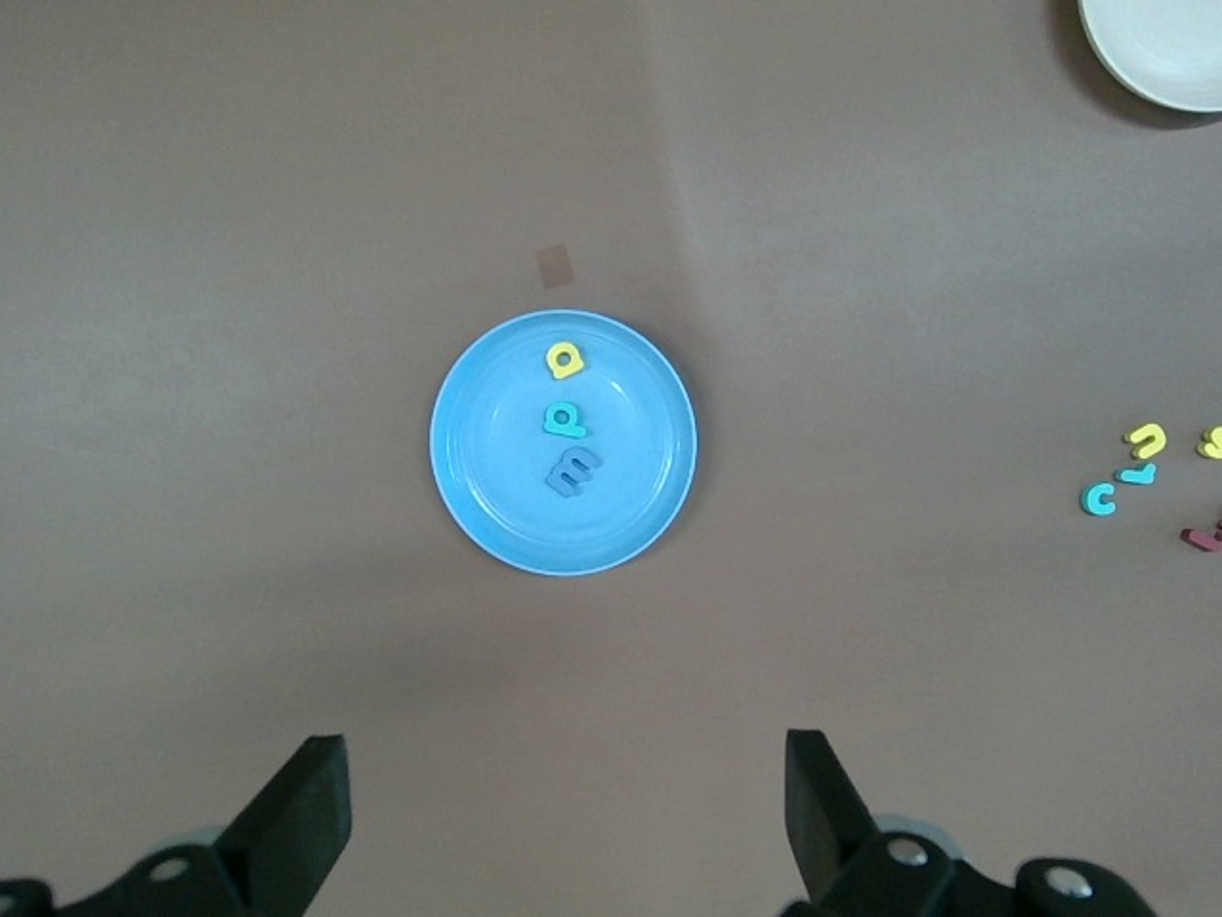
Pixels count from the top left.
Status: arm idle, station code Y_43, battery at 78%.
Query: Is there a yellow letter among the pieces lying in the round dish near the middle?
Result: Yes, one of the letters in the dish is yellow.
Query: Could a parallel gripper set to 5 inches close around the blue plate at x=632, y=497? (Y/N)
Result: N.
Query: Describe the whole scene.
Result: A blue plate with a yellow, a teal and a blue letter on it sits on a plain brownish-grey surface. More small letters in yellow, light blue and dark red lie at the right, and part of a whitish plate shows in the top right corner. Two black gripper fingers reach in from the bottom edge.
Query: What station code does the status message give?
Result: The station code is Y_43.
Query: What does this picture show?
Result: It shows a blue plate holding three small colored letters on a brownish surface, with more letters off to the right and dark gripper fingers at the bottom.
